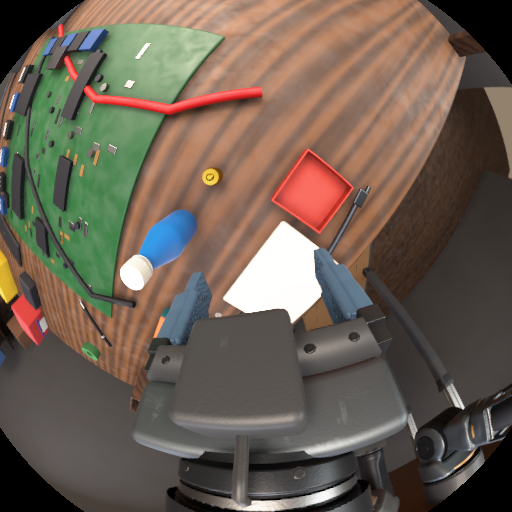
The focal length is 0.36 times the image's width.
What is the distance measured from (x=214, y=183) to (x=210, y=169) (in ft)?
0.064

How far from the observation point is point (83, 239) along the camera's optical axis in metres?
0.273

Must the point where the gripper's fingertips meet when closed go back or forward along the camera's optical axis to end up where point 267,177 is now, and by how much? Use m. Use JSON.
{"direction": "forward", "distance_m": 0.089}

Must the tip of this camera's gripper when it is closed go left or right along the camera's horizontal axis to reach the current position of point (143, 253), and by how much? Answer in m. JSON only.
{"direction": "left", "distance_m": 0.117}

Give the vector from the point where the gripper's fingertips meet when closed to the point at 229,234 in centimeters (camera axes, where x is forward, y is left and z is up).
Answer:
(12.9, 4.5, 4.9)

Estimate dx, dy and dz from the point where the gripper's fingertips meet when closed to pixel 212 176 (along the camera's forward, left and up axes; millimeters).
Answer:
(58, 58, 116)

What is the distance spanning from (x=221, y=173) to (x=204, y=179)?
0.083ft

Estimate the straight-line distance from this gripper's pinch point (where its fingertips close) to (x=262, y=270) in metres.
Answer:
0.146

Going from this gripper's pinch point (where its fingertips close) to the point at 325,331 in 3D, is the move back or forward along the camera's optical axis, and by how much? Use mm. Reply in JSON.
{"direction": "back", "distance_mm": 92}

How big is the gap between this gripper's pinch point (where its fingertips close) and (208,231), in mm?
158

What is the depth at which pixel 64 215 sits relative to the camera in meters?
0.244

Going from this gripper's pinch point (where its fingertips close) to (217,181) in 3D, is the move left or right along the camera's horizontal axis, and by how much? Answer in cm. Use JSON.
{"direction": "left", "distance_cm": 5.3}

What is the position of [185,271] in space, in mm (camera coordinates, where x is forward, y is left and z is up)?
(318, 127, -28)

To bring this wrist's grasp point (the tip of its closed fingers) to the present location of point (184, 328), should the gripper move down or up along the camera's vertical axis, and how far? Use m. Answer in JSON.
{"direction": "down", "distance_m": 0.028}

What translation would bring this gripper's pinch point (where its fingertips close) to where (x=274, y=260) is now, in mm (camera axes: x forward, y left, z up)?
(137, -26, 9)

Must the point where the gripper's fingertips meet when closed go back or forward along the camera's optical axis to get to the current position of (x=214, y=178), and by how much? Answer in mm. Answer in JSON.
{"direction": "forward", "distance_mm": 65}

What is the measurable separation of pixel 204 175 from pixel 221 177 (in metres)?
0.024

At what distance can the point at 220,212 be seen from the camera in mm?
270

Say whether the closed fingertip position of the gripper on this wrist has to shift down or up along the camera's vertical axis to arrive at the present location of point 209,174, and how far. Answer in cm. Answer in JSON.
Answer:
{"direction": "up", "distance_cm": 11.8}

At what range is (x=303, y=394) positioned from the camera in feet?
0.100
